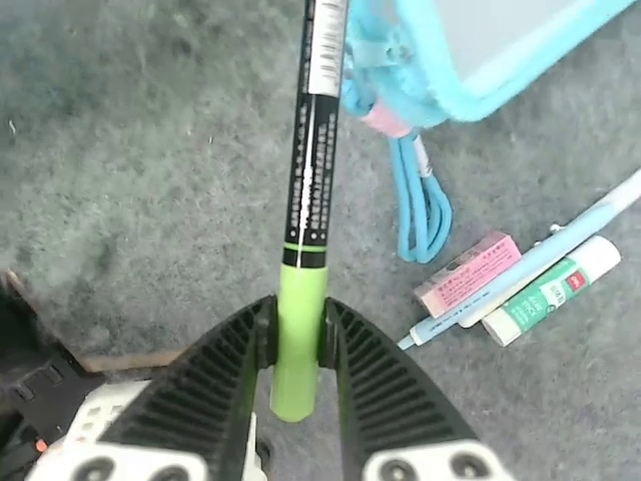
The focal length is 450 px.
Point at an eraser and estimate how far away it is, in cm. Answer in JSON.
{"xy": [466, 274], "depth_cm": 24.4}
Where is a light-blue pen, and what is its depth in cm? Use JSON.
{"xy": [542, 256], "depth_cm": 25.2}
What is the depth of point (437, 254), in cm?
25.4
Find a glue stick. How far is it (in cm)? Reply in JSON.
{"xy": [550, 290], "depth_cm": 25.0}
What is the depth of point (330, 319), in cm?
12.4
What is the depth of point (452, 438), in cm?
8.3
